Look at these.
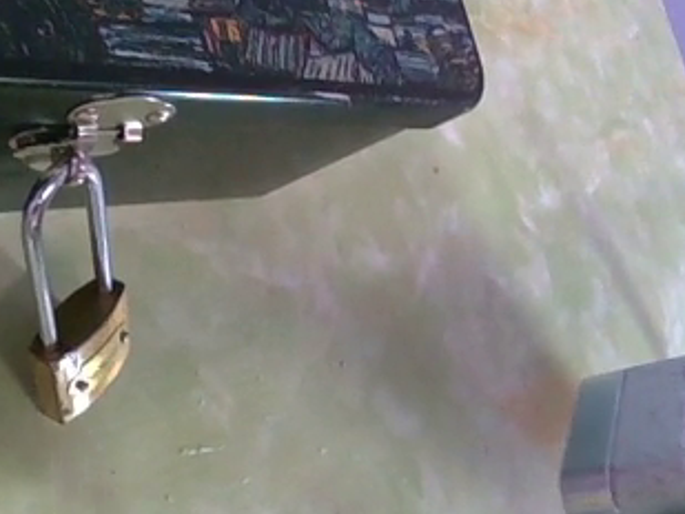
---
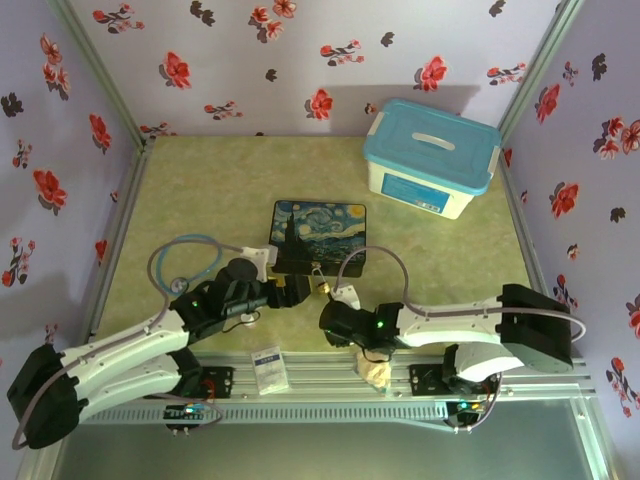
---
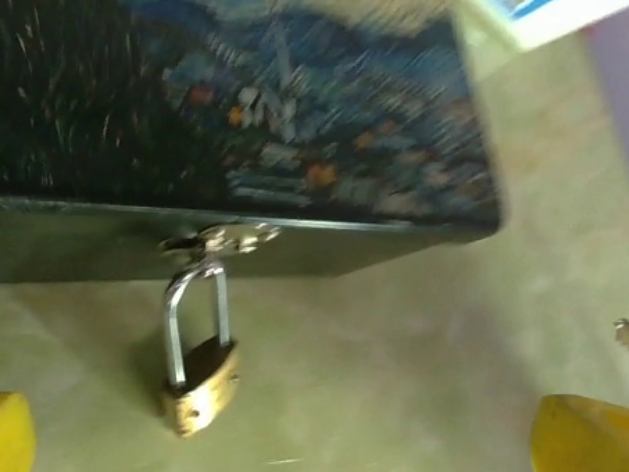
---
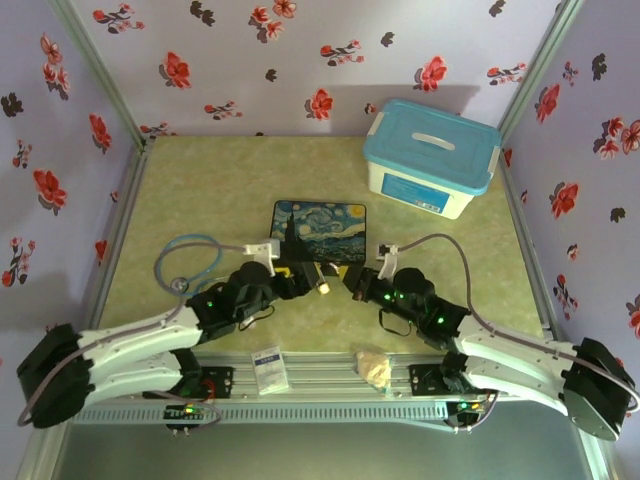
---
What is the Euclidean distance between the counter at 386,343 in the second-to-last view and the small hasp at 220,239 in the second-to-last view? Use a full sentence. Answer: The distance of the counter at 386,343 in the second-to-last view from the small hasp at 220,239 in the second-to-last view is about 16.2 centimeters.
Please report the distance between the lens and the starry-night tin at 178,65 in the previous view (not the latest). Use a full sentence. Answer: The camera depth at the starry-night tin at 178,65 in the previous view (not the latest) is 13.0 centimeters.
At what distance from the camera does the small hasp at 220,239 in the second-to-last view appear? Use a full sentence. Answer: The range from the camera to the small hasp at 220,239 in the second-to-last view is 13.7 centimeters.
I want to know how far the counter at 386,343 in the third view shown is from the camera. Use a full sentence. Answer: Relative to the camera, the counter at 386,343 in the third view shown sits at a depth of 27.8 centimeters.
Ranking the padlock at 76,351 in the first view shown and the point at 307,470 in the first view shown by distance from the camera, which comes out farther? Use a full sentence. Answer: In terms of distance to the camera, between the padlock at 76,351 in the first view shown and the point at 307,470 in the first view shown the larger belongs to the point at 307,470 in the first view shown.
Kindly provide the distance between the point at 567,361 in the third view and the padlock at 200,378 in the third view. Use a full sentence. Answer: The padlock at 200,378 in the third view lies at a distance from the point at 567,361 in the third view of about 30.6 centimeters.
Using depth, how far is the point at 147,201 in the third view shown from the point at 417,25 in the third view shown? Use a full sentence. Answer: Taking depth into account, the point at 147,201 in the third view shown and the point at 417,25 in the third view shown are 14.2 centimeters apart.
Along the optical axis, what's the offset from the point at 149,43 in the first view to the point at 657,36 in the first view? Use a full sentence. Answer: The extra depth of the point at 657,36 in the first view over the point at 149,43 in the first view is 46.6 centimeters.
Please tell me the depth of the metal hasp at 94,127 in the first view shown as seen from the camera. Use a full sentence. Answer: Measured from the camera, the metal hasp at 94,127 in the first view shown is 15.9 centimeters away.
